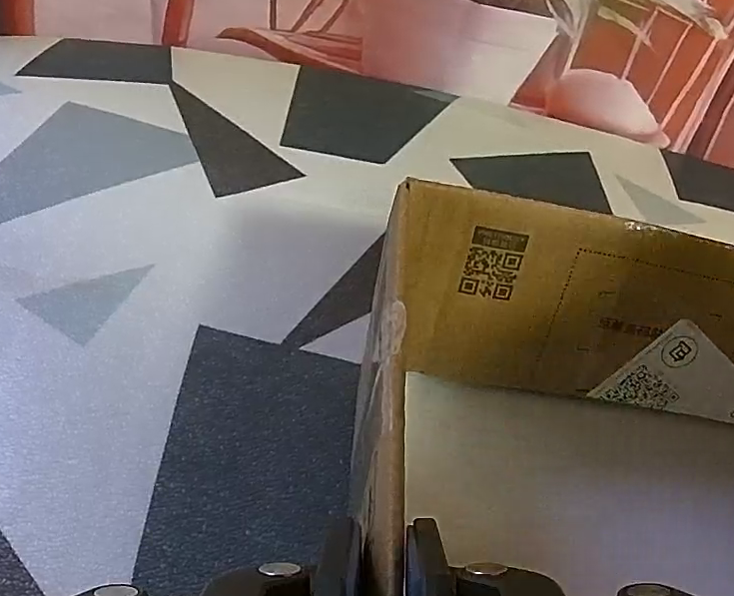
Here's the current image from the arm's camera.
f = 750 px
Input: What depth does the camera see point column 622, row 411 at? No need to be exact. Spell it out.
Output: twenty-nine centimetres
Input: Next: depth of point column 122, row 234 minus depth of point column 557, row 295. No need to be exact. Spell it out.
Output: ten centimetres
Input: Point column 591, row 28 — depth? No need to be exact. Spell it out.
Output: fifty centimetres
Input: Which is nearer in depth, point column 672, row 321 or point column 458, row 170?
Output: point column 672, row 321
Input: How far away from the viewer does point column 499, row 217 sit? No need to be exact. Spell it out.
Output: twenty-four centimetres
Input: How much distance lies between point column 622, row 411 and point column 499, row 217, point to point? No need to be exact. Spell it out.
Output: eleven centimetres
